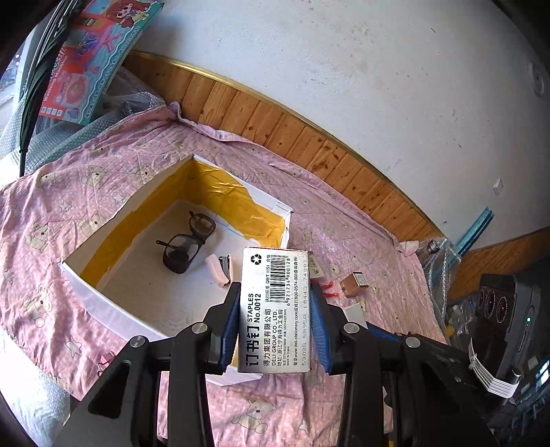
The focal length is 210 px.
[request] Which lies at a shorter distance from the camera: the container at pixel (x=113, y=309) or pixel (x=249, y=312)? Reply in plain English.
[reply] The nearer to the camera, of the container at pixel (x=113, y=309) and pixel (x=249, y=312), is pixel (x=249, y=312).
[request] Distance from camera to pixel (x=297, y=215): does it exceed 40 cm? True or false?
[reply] True.
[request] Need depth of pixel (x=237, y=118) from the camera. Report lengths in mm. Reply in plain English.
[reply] Pixel (x=237, y=118) has a depth from the camera of 674 mm.
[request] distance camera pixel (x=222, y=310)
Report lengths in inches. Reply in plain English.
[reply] Relative to the camera, pixel (x=222, y=310) sits at a depth of 3.6 in.
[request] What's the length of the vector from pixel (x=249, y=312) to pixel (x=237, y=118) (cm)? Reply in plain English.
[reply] The distance from pixel (x=249, y=312) to pixel (x=237, y=118) is 74.0 cm.
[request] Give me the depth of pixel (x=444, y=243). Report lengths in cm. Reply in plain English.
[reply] Pixel (x=444, y=243) is at a depth of 89.3 cm.
